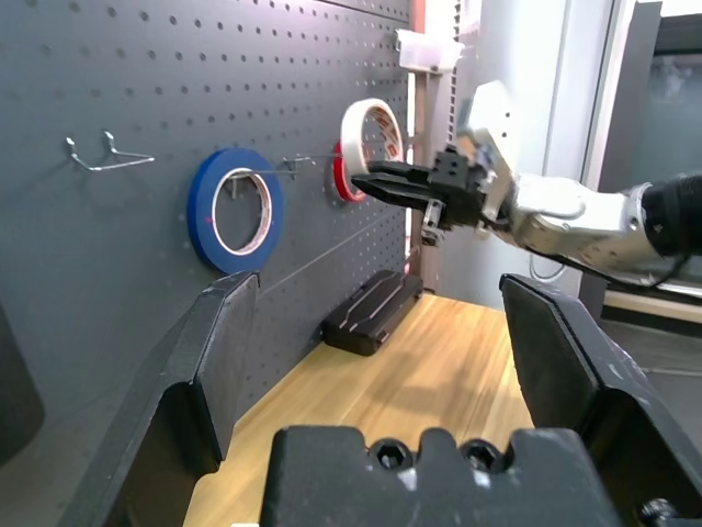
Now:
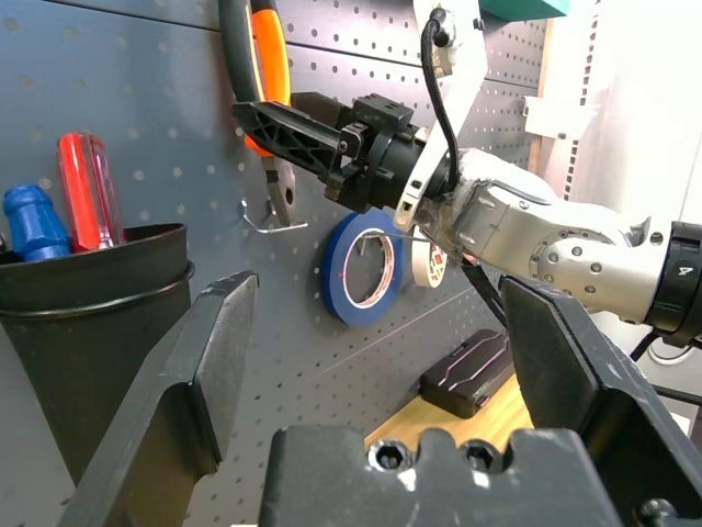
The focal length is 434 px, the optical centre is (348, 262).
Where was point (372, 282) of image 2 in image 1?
[250, 227]
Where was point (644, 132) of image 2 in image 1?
[512, 66]
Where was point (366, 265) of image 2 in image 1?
[241, 208]
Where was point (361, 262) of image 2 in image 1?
[234, 206]
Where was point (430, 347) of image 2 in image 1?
[327, 292]
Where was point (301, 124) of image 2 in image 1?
moved
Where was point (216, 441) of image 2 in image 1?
on the gripper
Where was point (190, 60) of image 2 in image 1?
out of view
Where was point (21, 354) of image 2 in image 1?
out of view
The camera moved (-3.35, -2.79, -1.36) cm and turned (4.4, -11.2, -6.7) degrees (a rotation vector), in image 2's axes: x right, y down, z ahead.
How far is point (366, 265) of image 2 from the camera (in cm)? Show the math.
Match in image 1: (241, 208)
Lens distortion: small
Without the rotation = (241, 208) rotated by (-4.4, 11.2, 6.7) degrees = (333, 236)
Shift in x = 333 - 366 = -33 px
Pixels from centre = 333 - 348 = -15 px
Depth = (focal length * move right - pixels from centre * move ahead) / shift = (434 * (-3.35) - (-15) * (-1.36)) / (-33) = (-1453.9 - 20.4) / (-33) = -1474.3 / (-33) = 44.7 cm
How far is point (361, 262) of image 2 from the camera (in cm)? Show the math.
Match in image 1: (234, 206)
Lens distortion: small
Without the rotation = (234, 206) rotated by (-4.4, 11.2, 6.7) degrees = (327, 233)
Shift in x = 327 - 361 = -34 px
Pixels from centre = 327 - 348 = -21 px
Depth = (focal length * move right - pixels from centre * move ahead) / shift = (434 * (-3.35) - (-21) * (-1.36)) / (-34) = (-1453.9 - 28.56) / (-34) = -1482.46 / (-34) = 43.6 cm
